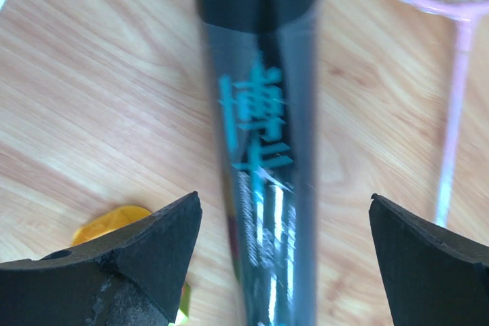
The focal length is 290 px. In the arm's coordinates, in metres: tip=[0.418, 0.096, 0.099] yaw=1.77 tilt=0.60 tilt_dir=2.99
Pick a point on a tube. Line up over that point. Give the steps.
Tube: at (259, 32)
Where the gripper would land: (260, 154)
Gap right in the image ≈ -0.001 m
Gap up in the image ≈ 0.085 m
Image right, in the arm's axes = (cos(yaw), sin(yaw)) = (cos(1.77), sin(1.77)) = (-0.198, 0.980)
Image up, in the arm's axes = (-sin(yaw), cos(yaw)) = (-0.980, -0.198)
Move = gap right × image right + gap up × image up = -0.001 × (-0.198, 0.980) + 0.085 × (-0.980, -0.198) = (-0.083, -0.018) m
Goal = tip + move = (0.418, 0.096) + (-0.083, -0.018) = (0.335, 0.078) m
Distance to move = √((-0.083)² + (-0.018)²) = 0.085 m
Lined up already (within 0.02 m)? 0.085 ≥ 0.02, so no
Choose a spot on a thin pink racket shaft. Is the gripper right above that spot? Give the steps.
Thin pink racket shaft: at (465, 25)
Where the gripper would land: (260, 154)
Gap right in the image ≈ 0.157 m
Gap up in the image ≈ 0.097 m
Image right, in the arm's axes = (cos(yaw), sin(yaw)) = (cos(1.77), sin(1.77)) = (-0.198, 0.980)
Image up, in the arm's axes = (-sin(yaw), cos(yaw)) = (-0.980, -0.198)
Move = gap right × image right + gap up × image up = 0.157 × (-0.198, 0.980) + 0.097 × (-0.980, -0.198) = (-0.126, 0.135) m
Goal = tip + move = (0.418, 0.096) + (-0.126, 0.135) = (0.292, 0.231) m
Distance to move = √((-0.126)² + 0.135²) = 0.185 m
Lined up (within 0.02 m)? 0.185 ≥ 0.02, so no
